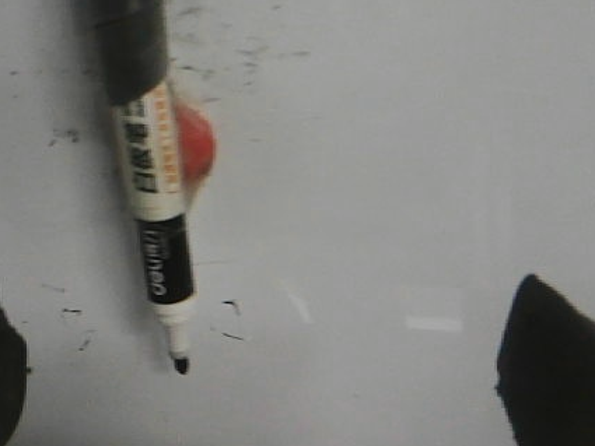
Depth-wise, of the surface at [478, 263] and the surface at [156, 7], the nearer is the surface at [156, 7].
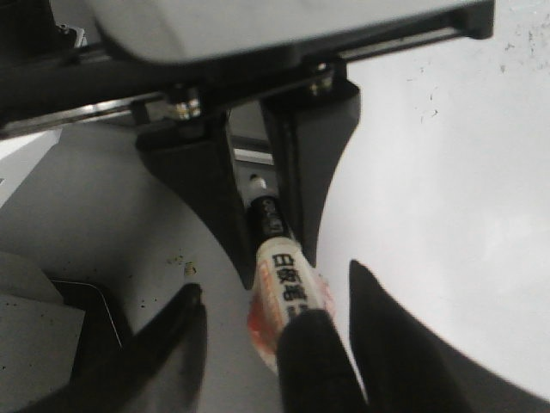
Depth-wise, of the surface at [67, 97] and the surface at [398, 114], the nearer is the surface at [67, 97].
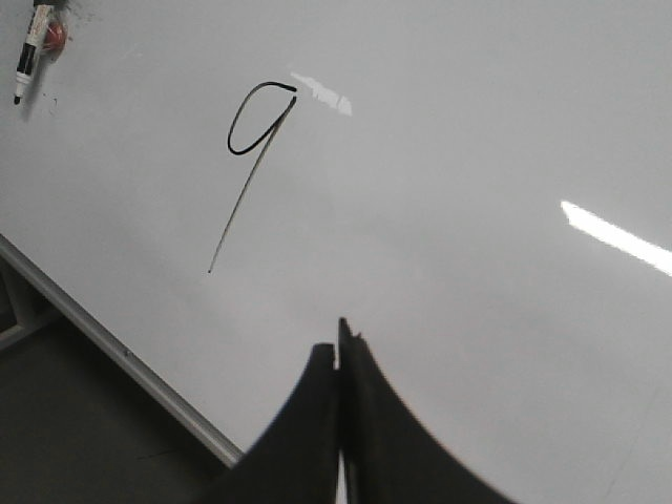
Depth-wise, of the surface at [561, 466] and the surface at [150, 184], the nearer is the surface at [561, 466].
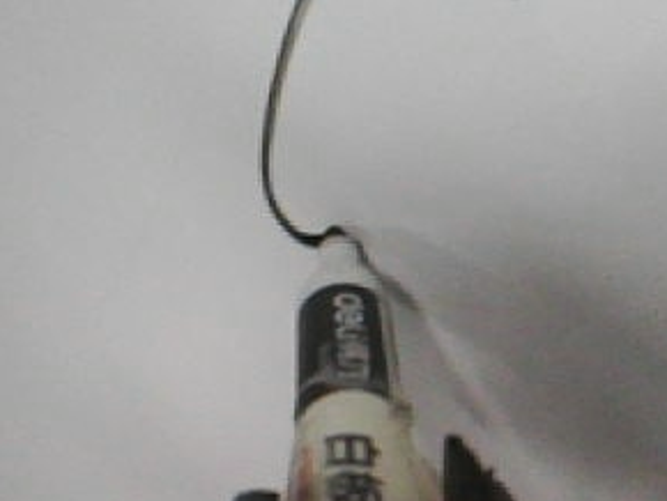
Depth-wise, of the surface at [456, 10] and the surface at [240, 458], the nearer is the surface at [456, 10].
